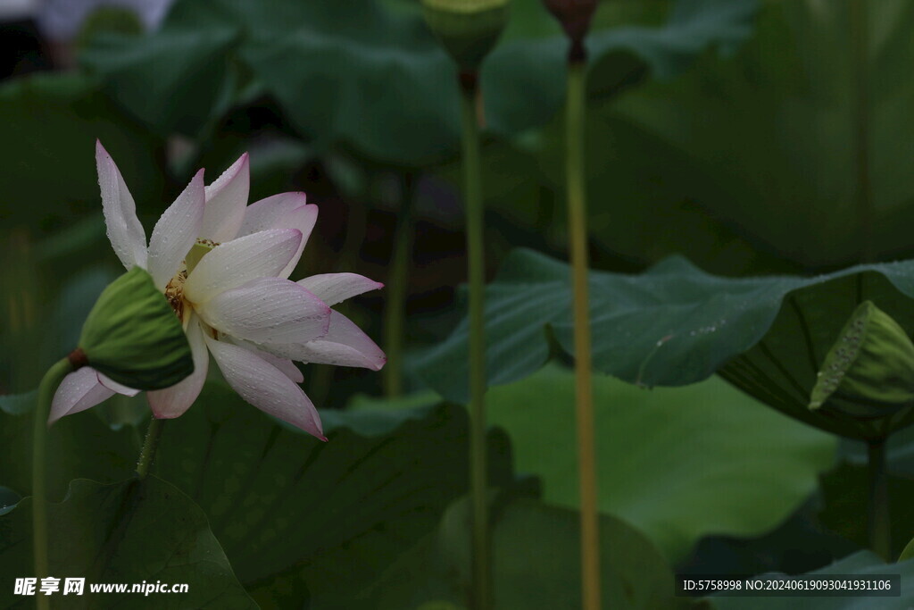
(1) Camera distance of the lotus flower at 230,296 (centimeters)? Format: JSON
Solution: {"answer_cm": 77.2}
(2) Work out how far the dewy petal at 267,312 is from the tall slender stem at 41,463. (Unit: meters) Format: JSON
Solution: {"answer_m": 0.145}
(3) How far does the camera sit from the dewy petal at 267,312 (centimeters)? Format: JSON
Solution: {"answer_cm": 76.4}
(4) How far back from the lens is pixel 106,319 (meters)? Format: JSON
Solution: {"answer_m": 0.745}
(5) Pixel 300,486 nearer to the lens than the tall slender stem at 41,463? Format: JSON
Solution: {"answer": false}
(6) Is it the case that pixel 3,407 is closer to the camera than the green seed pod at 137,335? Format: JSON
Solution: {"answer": false}
